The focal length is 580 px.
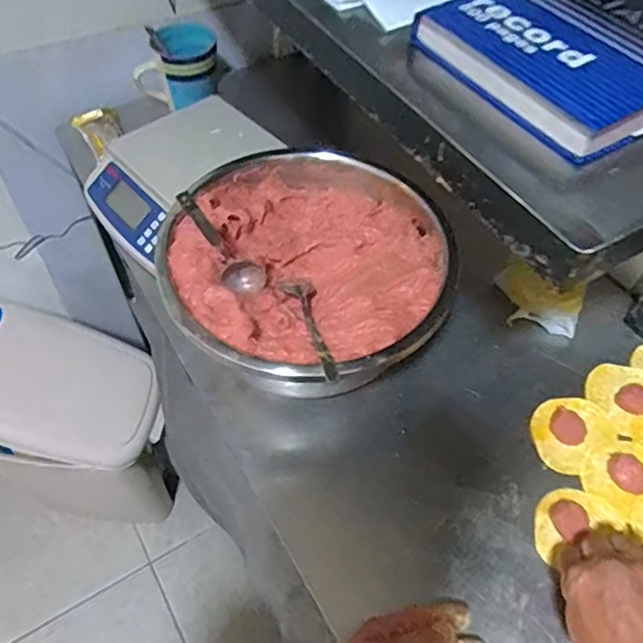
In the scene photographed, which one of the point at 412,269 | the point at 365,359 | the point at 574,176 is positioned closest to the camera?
the point at 574,176

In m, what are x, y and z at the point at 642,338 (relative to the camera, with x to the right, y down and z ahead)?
(0.372, 0.019, 0.669)

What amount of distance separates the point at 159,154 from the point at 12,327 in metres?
0.39

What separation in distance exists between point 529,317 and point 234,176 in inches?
14.25

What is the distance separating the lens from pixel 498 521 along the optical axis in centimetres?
53.4

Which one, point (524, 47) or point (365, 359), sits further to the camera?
point (365, 359)

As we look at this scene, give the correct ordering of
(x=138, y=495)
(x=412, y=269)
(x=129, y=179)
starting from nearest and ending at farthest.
1. (x=412, y=269)
2. (x=129, y=179)
3. (x=138, y=495)

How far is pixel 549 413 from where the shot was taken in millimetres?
592

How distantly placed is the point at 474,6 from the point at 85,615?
1293 millimetres

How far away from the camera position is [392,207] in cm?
64.6

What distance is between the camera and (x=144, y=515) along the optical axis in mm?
1392

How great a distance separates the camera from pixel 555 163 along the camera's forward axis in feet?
1.22

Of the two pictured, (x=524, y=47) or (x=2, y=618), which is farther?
(x=2, y=618)

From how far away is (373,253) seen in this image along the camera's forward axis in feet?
1.97

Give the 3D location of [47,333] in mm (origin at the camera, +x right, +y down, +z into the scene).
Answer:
(-452, 19, 953)

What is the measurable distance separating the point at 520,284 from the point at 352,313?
229 mm

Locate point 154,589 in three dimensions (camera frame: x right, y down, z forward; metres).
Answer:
(-0.356, 0.571, 1.229)

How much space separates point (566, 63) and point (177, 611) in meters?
1.22

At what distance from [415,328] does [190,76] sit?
0.56 meters

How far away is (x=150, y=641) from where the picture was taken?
3.865ft

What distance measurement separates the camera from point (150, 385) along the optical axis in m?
0.99

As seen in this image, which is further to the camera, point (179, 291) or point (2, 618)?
point (2, 618)

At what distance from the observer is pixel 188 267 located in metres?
0.53
